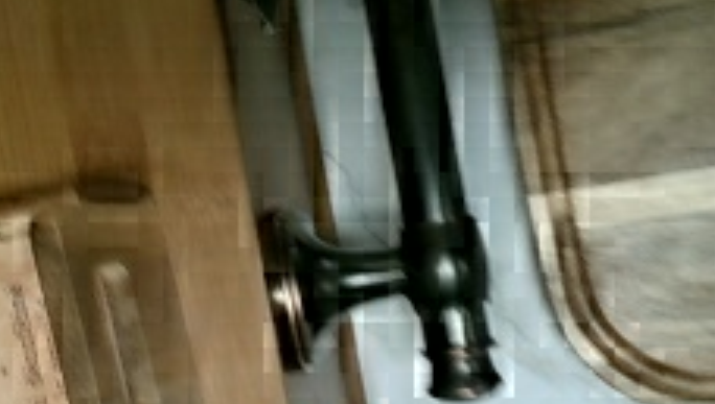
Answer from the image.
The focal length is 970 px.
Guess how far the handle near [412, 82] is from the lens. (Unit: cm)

30.6 cm

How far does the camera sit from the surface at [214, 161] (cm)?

26.9 cm

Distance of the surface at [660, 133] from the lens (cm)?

35.8 cm

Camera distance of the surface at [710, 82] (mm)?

355 mm

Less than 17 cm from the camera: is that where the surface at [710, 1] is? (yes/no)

No

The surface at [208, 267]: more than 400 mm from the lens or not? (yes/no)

No

